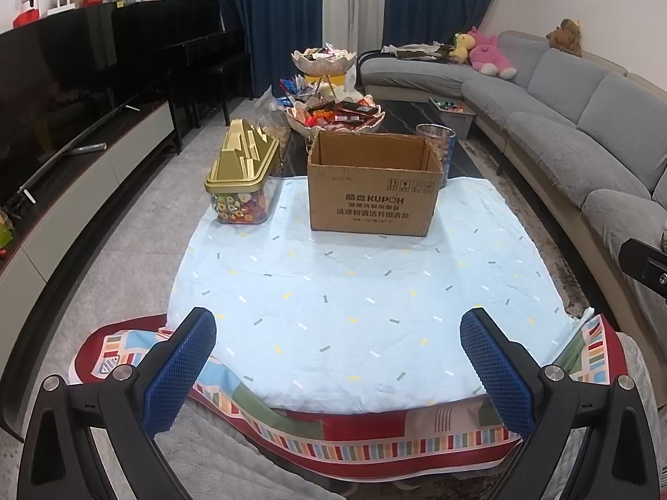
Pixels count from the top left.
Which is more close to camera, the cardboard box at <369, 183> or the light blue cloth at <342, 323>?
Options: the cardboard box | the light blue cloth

the light blue cloth

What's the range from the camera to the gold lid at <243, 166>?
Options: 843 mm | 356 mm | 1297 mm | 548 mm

548 mm

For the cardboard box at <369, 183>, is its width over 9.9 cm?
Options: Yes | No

Yes

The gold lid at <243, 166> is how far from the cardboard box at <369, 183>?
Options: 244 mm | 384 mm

244 mm

